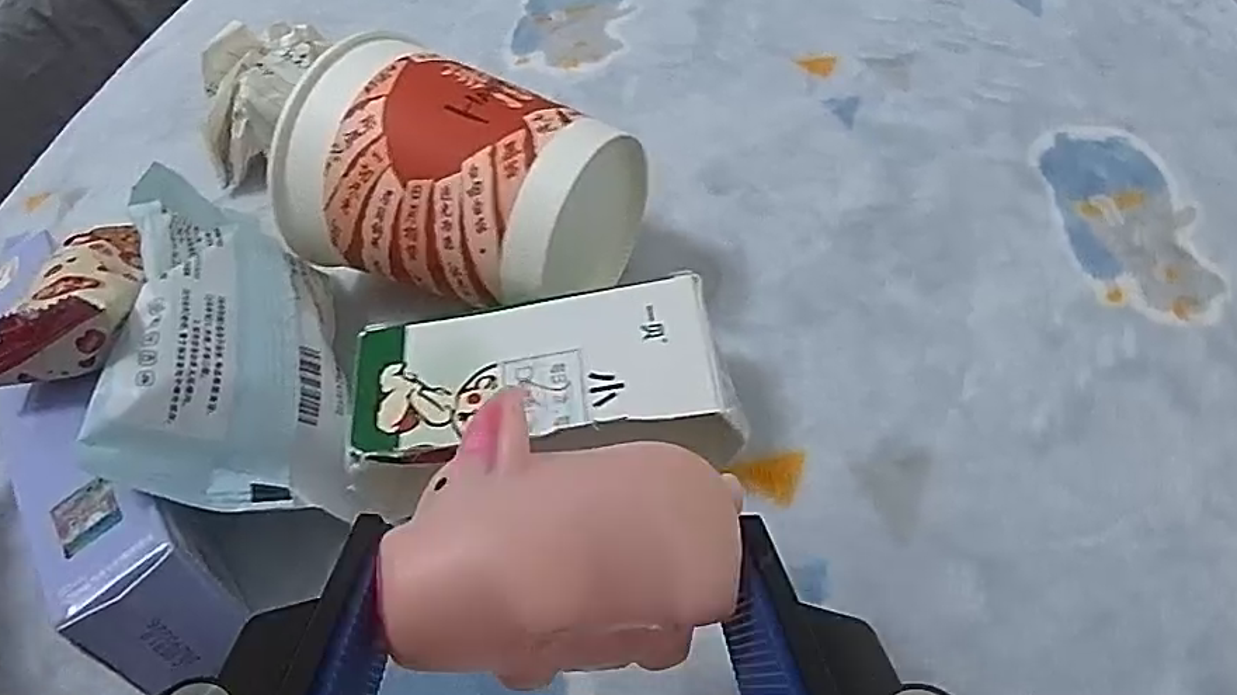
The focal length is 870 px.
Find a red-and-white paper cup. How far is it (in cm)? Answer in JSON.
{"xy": [423, 170], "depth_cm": 20.0}
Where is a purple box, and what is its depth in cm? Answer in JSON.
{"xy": [142, 594], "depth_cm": 15.1}
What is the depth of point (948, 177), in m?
0.242
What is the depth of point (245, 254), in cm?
21.3
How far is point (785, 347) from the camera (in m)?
0.211
